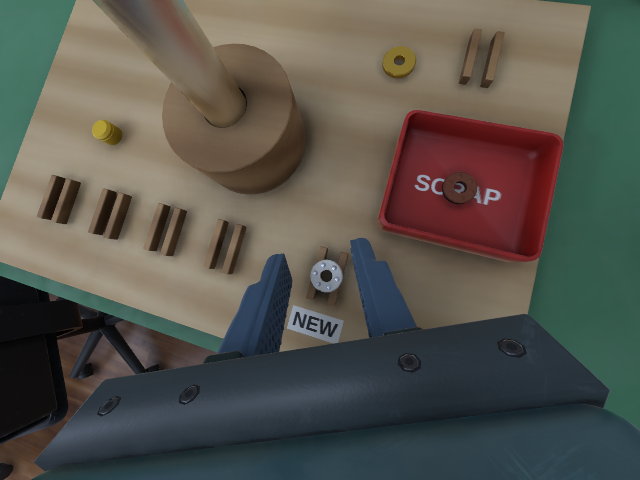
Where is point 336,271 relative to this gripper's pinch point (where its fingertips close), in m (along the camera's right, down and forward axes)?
(0.012, 0.010, 0.029)

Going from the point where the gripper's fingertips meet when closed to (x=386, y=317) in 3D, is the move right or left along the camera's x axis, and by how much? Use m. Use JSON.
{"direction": "right", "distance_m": 0.022}

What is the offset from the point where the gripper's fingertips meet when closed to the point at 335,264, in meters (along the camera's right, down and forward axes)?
(0.011, 0.005, 0.030)

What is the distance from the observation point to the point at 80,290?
0.241 meters

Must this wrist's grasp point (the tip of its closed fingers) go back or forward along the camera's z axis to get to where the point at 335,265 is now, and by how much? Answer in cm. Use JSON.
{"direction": "forward", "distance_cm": 2.9}

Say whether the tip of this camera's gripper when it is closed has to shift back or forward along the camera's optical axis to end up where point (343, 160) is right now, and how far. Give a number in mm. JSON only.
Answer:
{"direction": "forward", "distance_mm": 52}

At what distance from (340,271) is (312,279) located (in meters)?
0.021

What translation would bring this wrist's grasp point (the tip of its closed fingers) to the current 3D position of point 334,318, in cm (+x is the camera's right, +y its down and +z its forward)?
(1.1, 4.6, 3.9)

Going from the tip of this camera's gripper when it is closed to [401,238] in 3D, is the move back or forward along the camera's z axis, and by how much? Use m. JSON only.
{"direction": "forward", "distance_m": 0.040}

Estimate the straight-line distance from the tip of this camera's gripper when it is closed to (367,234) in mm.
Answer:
59

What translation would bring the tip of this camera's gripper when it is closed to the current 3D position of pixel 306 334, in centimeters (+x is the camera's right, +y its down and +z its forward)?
(-1.0, 5.9, 4.0)

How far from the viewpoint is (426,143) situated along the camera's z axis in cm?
19.4

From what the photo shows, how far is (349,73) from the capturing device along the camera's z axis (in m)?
0.212

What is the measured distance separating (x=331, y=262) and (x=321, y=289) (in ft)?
0.067

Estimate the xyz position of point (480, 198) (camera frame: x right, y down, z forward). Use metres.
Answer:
(0.115, -0.030, 0.184)

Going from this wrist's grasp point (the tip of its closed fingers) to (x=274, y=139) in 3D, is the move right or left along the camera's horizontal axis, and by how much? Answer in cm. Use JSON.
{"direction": "left", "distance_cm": 2.9}

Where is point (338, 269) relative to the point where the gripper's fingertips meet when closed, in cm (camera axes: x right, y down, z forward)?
(1.3, 0.8, 2.9)

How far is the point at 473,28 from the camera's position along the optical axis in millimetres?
203

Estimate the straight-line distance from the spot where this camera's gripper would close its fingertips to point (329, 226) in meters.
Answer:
0.053

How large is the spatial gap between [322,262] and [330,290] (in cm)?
2.0
